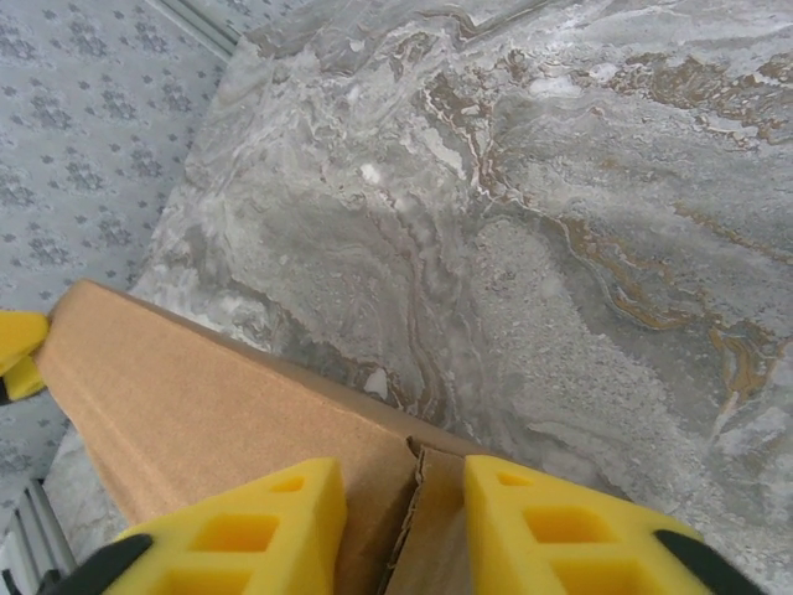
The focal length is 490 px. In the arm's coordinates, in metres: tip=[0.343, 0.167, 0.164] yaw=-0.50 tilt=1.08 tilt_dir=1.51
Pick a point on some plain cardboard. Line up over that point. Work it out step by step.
Plain cardboard: at (186, 414)
Where the gripper would land: (403, 481)
Gap right in the picture ≈ -0.079 m
Gap up in the picture ≈ 0.026 m
Picture right, in the arm's axes = (cos(yaw), sin(yaw)) = (cos(-0.50), sin(-0.50)) = (0.878, -0.479)
Picture up, in the arm's axes = (-sin(yaw), cos(yaw)) = (0.479, 0.878)
Move = gap right · picture right + gap up · picture up = -0.079 · (0.878, -0.479) + 0.026 · (0.479, 0.878) = (-0.057, 0.061) m
Target = tip + move = (0.343, 0.167) + (-0.057, 0.061) = (0.286, 0.228) m
Length of the move = √((-0.057)² + 0.061²) = 0.083 m
Lined up before moving (within 0.02 m)? 0.083 ≥ 0.02, so no
